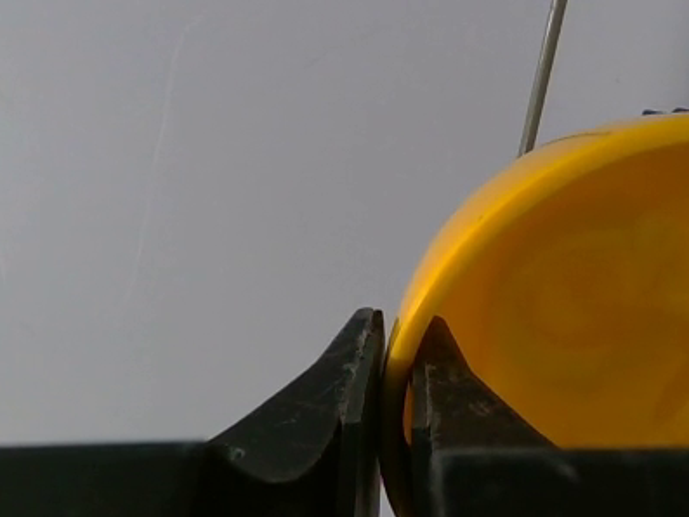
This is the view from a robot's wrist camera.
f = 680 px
Of the surface at (516, 340) and the surface at (393, 73), which one is farther from the camera?
=> surface at (393, 73)
how far away is the surface at (448, 181) from the camera in this shot
I need it in centimeters. Leave out the unit.
=> 36.6
The surface at (474, 415) is how far from the camera in centimeters? Leave out the unit.
=> 8.5
Depth to the surface at (169, 335), please. I need it in centimeters. Leave out the unit.
=> 38.3
Could you tell me how far apart the surface at (247, 439) and the surface at (516, 340) really are in centimeters? Leave out the unit.
=> 9.8
